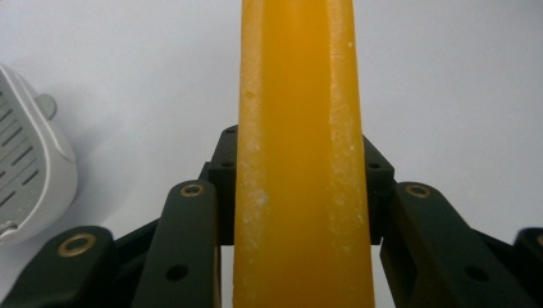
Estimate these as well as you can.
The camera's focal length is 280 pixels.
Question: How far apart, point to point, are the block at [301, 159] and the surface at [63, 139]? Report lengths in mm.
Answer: 181

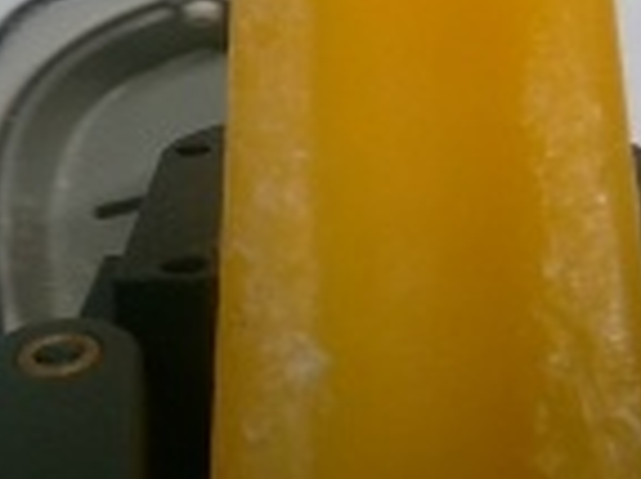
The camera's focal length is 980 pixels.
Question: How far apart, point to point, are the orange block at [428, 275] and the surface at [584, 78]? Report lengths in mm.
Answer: 21

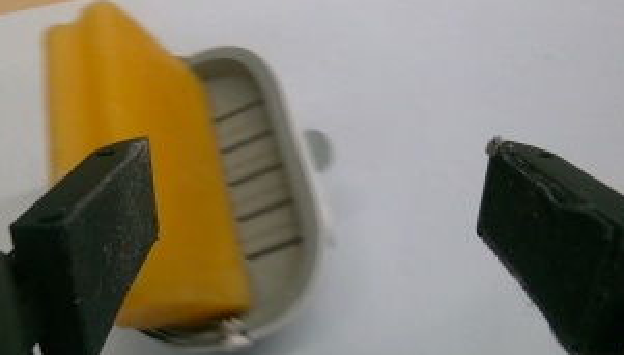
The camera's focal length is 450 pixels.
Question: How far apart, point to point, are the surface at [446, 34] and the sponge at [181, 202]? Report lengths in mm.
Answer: 225

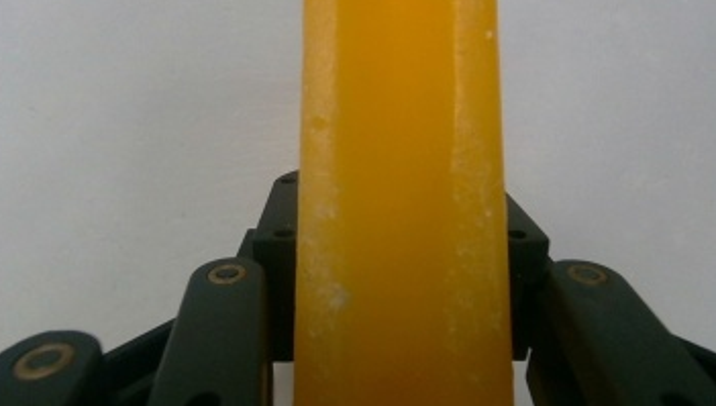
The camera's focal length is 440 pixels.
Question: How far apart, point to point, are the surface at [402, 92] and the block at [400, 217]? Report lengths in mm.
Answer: 21

